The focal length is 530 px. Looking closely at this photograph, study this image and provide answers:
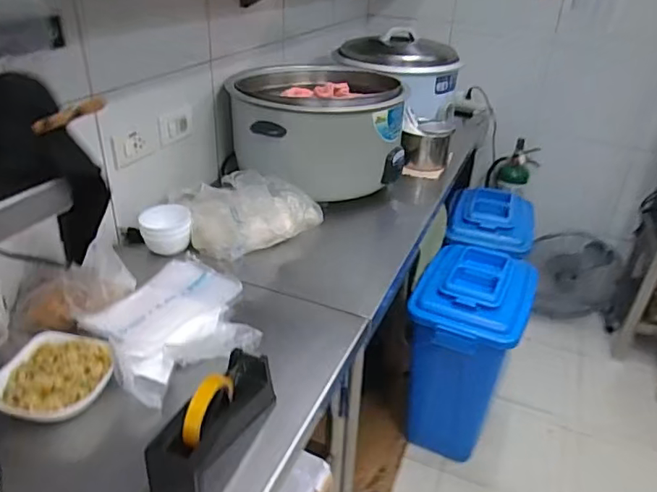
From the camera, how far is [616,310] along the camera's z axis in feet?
7.686

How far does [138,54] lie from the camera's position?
109.3 cm

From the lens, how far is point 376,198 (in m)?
1.415

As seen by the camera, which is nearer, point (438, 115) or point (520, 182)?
point (438, 115)

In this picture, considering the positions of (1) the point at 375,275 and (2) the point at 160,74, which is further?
(1) the point at 375,275

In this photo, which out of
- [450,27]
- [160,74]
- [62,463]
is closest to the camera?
[62,463]

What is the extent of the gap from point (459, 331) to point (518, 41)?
1.222m

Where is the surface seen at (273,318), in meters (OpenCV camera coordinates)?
(-0.116, 0.153, 1.104)

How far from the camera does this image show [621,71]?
6.336ft

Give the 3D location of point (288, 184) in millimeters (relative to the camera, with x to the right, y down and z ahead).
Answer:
(-95, -146, 1237)

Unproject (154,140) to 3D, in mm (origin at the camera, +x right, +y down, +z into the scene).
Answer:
(-392, -239, 1185)

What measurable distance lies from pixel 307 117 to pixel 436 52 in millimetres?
676

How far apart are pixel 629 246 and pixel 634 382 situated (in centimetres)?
55.6

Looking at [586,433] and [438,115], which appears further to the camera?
[586,433]

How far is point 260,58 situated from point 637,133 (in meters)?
1.453

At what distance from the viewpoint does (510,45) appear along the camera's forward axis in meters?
2.028

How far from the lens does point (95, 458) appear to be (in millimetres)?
725

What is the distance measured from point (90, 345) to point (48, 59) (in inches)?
18.69

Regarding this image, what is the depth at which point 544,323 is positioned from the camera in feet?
7.947

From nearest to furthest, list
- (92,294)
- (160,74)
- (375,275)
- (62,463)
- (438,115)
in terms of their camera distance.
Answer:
1. (62,463)
2. (92,294)
3. (160,74)
4. (375,275)
5. (438,115)

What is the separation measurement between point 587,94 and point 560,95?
9.7 centimetres

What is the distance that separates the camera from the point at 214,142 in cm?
139.7

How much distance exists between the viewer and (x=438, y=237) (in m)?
1.725
